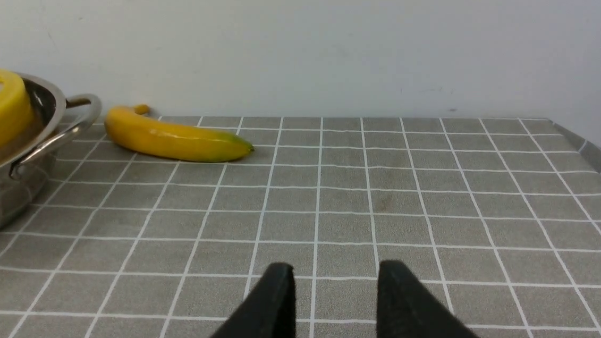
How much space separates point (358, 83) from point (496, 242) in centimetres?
26.5

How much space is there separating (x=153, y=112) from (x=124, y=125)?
0.343ft

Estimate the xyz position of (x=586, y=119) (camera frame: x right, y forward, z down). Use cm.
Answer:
(35.4, 58.5, -6.1)

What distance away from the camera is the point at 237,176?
1.584 feet

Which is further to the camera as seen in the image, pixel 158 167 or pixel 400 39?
pixel 400 39

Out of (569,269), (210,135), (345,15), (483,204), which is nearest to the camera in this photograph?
(569,269)

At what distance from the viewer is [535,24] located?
1.723 ft

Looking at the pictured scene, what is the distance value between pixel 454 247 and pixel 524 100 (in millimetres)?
282

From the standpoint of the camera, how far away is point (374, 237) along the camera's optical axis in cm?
39.8

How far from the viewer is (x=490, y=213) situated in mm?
421

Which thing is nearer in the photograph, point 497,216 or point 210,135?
point 497,216

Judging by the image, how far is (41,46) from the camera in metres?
0.573

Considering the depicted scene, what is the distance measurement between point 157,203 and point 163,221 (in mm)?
29

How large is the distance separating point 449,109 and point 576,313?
0.317 metres

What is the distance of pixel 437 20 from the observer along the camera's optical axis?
52.9cm

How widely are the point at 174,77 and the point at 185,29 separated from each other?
6.2 centimetres

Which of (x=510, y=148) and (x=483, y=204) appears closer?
(x=483, y=204)

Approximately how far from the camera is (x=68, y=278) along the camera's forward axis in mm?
367

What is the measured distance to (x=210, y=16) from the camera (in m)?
0.542

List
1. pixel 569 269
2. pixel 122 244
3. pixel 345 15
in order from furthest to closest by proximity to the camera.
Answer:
1. pixel 345 15
2. pixel 122 244
3. pixel 569 269

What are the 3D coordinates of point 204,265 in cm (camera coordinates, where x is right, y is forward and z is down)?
(-7.4, 37.6, 7.5)

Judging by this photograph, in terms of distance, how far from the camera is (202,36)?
1.825 feet

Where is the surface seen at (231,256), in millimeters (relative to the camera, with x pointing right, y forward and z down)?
(-54, 383, 69)
